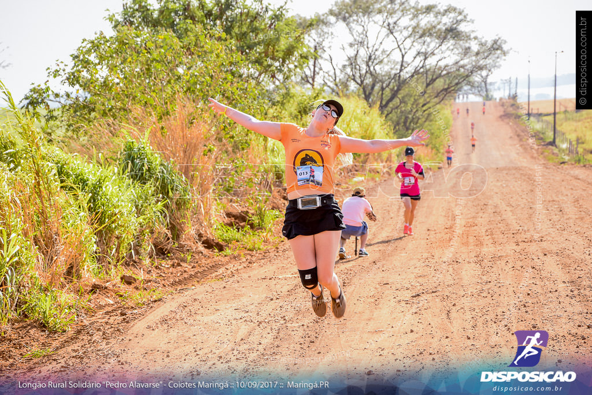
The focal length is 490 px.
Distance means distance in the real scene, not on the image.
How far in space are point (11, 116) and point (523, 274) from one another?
7.77 m

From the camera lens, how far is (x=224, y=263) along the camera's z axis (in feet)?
30.0

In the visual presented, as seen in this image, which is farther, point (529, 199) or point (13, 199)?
point (529, 199)

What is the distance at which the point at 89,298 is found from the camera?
6.87 meters

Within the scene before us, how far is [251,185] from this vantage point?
39.4ft

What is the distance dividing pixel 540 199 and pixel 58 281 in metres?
13.4

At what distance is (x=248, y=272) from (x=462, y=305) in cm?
391

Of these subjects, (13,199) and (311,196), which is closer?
(311,196)

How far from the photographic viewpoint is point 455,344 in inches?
193

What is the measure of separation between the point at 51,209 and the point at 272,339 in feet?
12.2

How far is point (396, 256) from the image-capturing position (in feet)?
29.6

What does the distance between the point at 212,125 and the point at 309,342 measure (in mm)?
7028

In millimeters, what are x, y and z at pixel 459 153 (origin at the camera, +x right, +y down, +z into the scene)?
(13900, -3726, 41281)

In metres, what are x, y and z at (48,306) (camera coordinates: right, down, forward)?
(-3.08, 1.36, 6.05)

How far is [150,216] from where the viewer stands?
8.78 metres

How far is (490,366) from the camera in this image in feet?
14.4

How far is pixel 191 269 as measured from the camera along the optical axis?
8625 millimetres

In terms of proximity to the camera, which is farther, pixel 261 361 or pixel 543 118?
pixel 543 118

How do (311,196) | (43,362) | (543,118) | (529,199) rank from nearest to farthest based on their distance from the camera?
(311,196) < (43,362) < (529,199) < (543,118)

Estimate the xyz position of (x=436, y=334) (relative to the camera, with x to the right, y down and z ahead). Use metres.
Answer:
(1.50, 1.46, 5.20)

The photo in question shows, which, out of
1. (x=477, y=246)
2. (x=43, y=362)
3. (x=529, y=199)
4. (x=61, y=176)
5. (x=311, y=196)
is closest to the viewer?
(x=311, y=196)

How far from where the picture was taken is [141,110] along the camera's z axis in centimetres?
1056

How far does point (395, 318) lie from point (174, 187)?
17.8 feet
